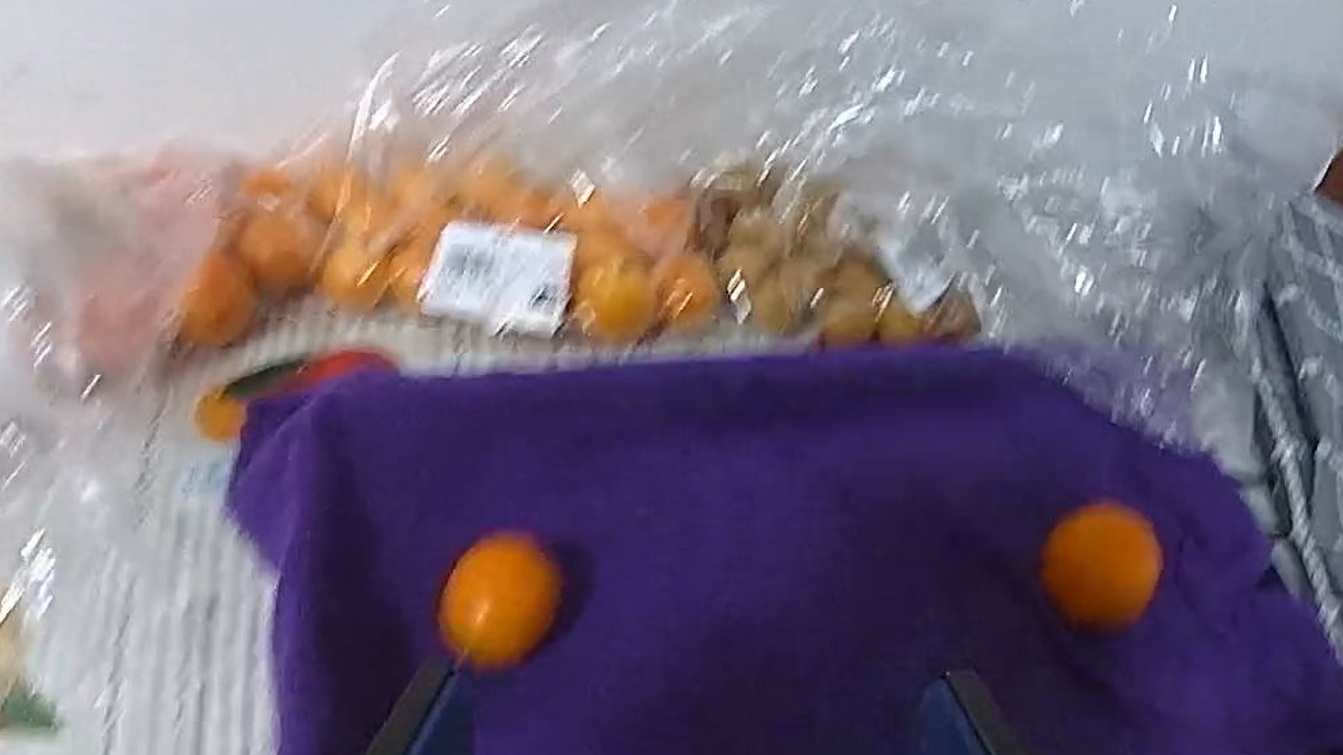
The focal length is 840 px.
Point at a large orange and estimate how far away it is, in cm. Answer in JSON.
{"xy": [504, 583], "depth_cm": 22.0}
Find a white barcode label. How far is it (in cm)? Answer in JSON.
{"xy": [504, 278], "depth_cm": 31.5}
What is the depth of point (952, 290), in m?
0.33
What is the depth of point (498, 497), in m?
0.26
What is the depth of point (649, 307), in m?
0.32
